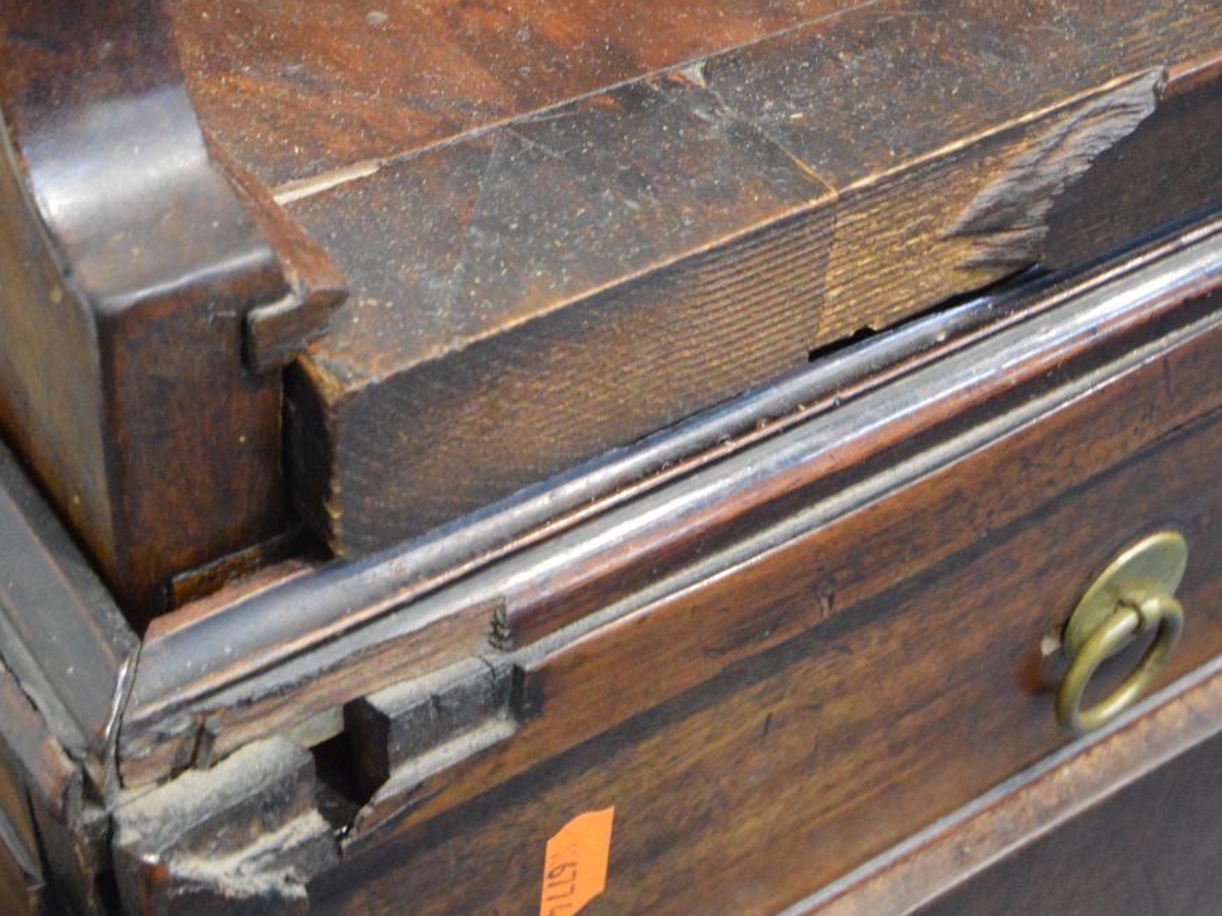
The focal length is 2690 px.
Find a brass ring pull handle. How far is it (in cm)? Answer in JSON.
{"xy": [1120, 628], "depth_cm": 51.4}
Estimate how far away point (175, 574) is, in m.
0.391
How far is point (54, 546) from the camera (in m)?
0.396
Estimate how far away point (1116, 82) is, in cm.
43.2
